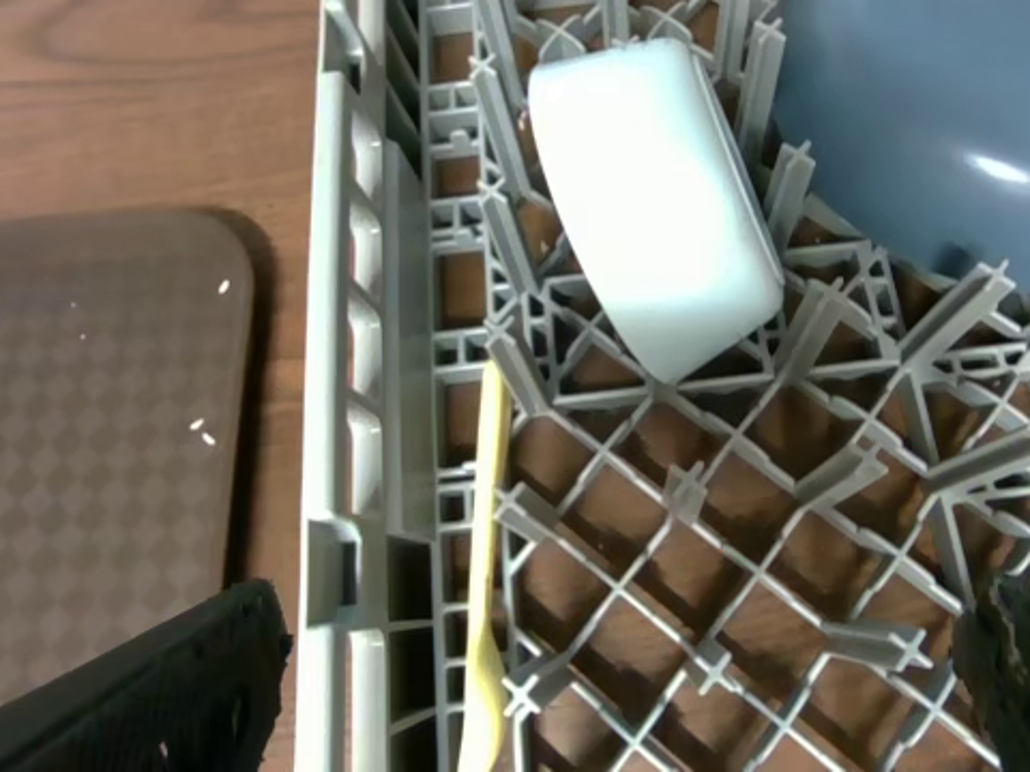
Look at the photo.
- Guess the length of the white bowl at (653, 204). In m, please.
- approx. 0.100 meters
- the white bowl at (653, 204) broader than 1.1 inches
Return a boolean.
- true
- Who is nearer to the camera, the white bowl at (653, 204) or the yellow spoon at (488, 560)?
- the white bowl
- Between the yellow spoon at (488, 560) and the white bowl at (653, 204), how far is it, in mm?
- approx. 143 millimeters
